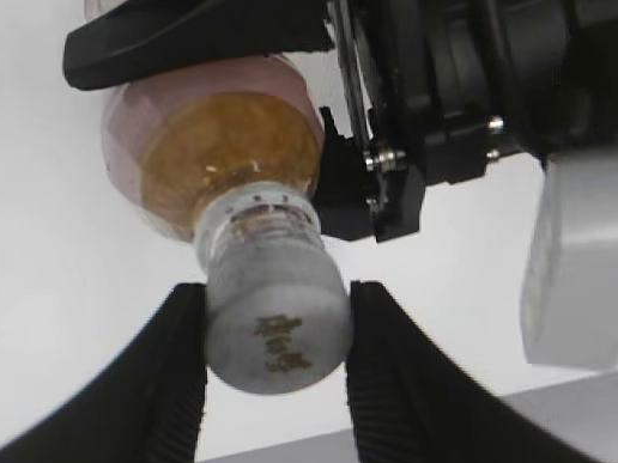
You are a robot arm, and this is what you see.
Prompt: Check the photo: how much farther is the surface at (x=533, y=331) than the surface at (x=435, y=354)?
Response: about 6.2 cm

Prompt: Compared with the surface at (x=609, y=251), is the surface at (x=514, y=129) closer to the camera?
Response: no

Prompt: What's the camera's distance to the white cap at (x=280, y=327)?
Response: about 10.4 cm

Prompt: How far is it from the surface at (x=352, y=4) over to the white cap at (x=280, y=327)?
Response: about 10.3 cm

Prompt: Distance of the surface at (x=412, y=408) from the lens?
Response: about 7.8 cm

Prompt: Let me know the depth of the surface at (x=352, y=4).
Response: about 16.5 cm

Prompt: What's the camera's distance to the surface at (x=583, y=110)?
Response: about 14.4 cm

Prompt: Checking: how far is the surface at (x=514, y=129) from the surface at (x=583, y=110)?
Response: about 1.8 cm

